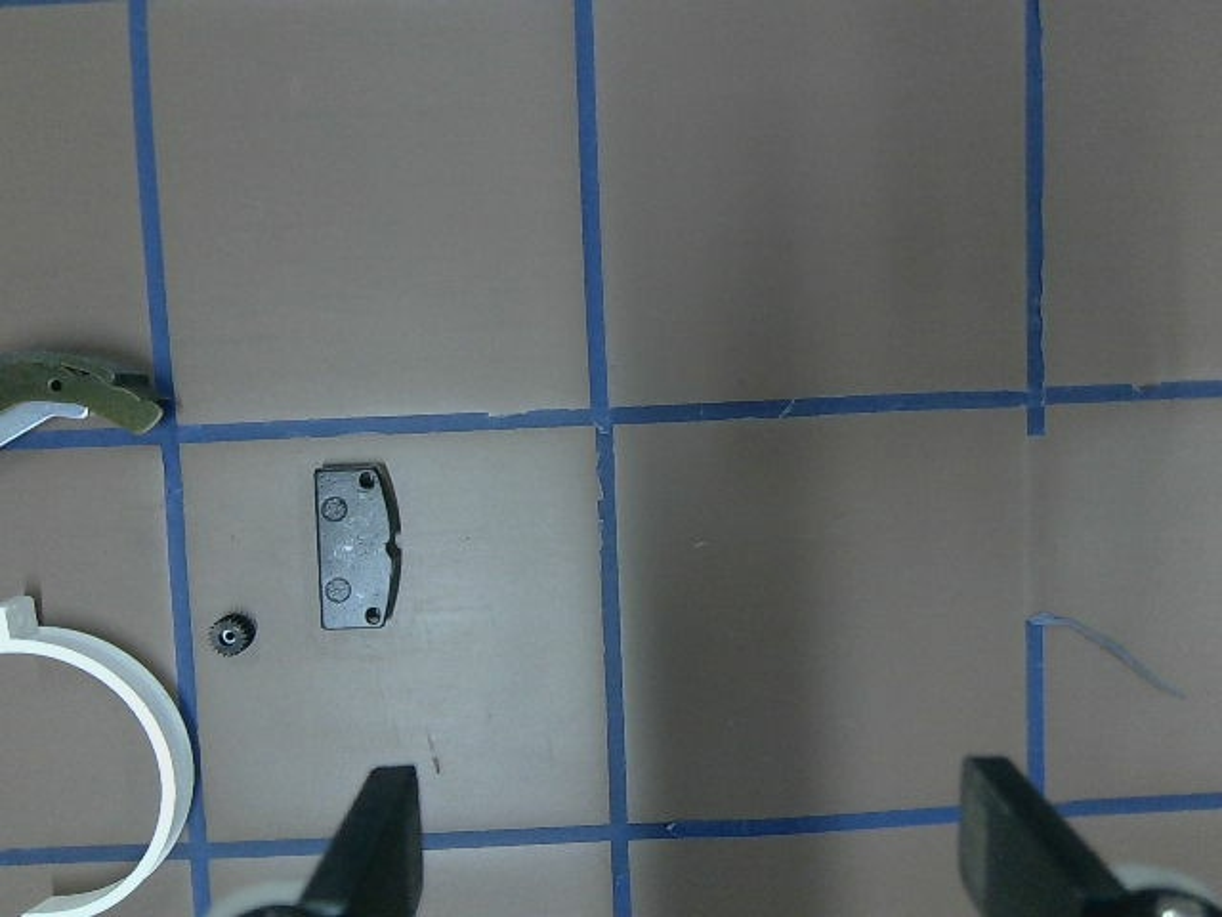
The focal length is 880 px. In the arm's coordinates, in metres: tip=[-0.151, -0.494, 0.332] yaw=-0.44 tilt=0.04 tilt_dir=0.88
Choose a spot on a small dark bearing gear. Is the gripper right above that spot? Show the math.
Small dark bearing gear: pixel (231, 635)
Spot straight below the gripper: (632, 525)
Error right in the image ≈ -0.223 m
Error up in the image ≈ -0.059 m
Image right, in the arm's axes = (cos(yaw), sin(yaw)) = (cos(-0.44), sin(-0.44)) = (0.905, -0.426)
Image up, in the arm's axes = (-sin(yaw), cos(yaw)) = (0.426, 0.905)
Move = error right · image right + error up · image up = -0.223 · (0.905, -0.426) + (-0.059) · (0.426, 0.905) = (-0.227, 0.042) m
Goal = tip + move = (-0.151, -0.494) + (-0.227, 0.042) = (-0.378, -0.452) m
Length of the move = √((-0.227)² + 0.042²) = 0.231 m
Lined up (within 0.02 m)? 0.231 ≥ 0.02, so no
